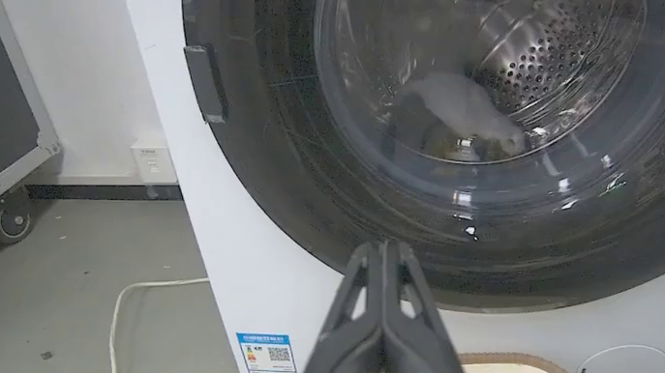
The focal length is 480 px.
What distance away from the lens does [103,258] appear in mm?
1040

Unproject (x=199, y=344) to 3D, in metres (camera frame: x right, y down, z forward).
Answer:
(-0.216, 0.261, 0.784)

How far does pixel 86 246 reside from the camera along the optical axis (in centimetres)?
108.9

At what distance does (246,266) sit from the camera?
53.5 centimetres

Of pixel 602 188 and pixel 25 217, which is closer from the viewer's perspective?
pixel 602 188

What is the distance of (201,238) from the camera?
1.722ft

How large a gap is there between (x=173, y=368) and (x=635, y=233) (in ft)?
2.205

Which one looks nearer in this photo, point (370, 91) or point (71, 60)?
point (370, 91)

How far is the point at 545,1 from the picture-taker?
37.9 centimetres

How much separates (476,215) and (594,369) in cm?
28.5

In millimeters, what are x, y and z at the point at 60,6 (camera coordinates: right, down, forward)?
(-536, -357, 1024)

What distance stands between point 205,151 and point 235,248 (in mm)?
117

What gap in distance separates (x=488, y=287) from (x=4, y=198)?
109.1 centimetres

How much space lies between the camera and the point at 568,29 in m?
0.385

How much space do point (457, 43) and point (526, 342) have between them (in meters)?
0.350

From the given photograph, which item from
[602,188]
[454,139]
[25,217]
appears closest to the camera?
[602,188]

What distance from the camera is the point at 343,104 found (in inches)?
17.09

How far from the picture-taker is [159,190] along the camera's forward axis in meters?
1.221

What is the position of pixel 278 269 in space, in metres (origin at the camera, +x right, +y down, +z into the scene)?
(-0.059, 0.093, 0.530)

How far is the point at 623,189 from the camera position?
1.246 ft

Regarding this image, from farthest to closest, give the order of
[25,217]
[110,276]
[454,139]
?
[25,217] → [110,276] → [454,139]

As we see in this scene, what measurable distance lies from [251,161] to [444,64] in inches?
7.59

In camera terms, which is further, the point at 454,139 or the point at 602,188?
the point at 454,139
